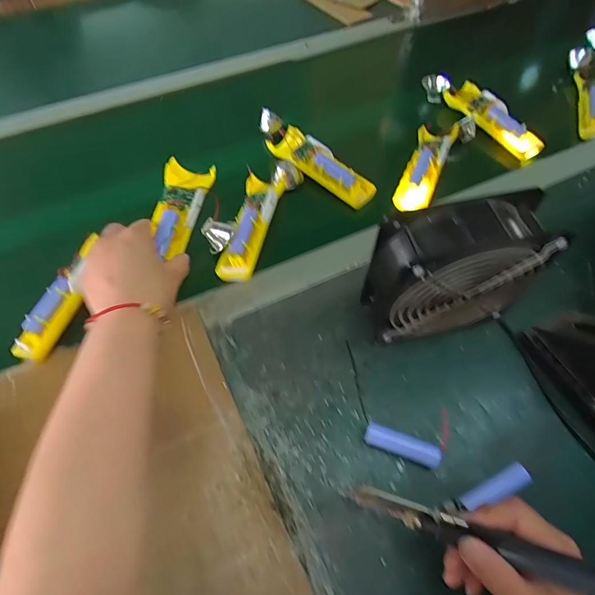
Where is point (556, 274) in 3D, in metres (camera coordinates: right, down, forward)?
(0.296, -0.026, 0.462)

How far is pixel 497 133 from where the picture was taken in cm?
54.6

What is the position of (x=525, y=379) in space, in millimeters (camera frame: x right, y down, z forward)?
(229, 82, 406)

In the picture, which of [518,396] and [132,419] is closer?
[132,419]

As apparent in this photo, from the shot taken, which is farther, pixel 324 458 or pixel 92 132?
pixel 92 132

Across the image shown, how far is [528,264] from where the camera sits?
33.1 cm

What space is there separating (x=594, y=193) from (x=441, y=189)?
22.4cm

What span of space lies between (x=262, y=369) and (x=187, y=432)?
0.092 meters

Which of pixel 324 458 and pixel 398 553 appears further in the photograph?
pixel 324 458

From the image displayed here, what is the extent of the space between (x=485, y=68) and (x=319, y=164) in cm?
47.3

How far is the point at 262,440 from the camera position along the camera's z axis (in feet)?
1.223

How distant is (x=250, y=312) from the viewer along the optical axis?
442mm

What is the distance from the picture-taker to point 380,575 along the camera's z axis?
319 mm

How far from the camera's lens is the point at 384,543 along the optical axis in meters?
0.329

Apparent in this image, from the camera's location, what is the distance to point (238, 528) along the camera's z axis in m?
0.332

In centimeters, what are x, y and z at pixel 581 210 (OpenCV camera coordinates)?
(35.4, -10.8, 50.3)

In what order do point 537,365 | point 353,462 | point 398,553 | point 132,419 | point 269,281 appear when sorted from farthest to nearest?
point 269,281, point 537,365, point 353,462, point 398,553, point 132,419

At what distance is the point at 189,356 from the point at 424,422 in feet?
0.782

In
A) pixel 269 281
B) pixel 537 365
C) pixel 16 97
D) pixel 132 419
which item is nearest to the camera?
pixel 132 419

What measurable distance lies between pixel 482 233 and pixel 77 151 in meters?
0.751

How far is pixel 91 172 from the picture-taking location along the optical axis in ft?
2.565

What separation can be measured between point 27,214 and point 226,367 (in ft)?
1.953

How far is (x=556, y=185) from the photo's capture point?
547 mm
